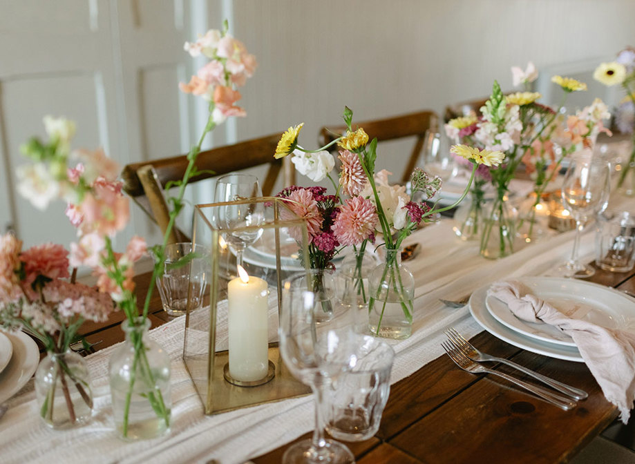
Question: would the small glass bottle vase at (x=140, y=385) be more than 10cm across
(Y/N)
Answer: N

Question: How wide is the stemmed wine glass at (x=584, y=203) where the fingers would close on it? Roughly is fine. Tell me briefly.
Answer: About 7cm across.

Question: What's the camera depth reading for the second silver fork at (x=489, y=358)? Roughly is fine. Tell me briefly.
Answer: Looks like 129cm.

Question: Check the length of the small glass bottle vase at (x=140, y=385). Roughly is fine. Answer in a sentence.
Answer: My estimate is 13cm.

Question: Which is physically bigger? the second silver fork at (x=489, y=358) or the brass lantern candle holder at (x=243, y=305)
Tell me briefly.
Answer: The brass lantern candle holder, at its longest.

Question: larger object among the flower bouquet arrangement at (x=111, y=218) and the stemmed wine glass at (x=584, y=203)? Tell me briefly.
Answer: the flower bouquet arrangement

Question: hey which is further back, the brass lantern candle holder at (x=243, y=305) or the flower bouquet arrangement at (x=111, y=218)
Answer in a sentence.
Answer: It's the brass lantern candle holder.

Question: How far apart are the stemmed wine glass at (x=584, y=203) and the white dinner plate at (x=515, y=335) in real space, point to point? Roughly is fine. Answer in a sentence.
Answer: That's roughly 37cm.

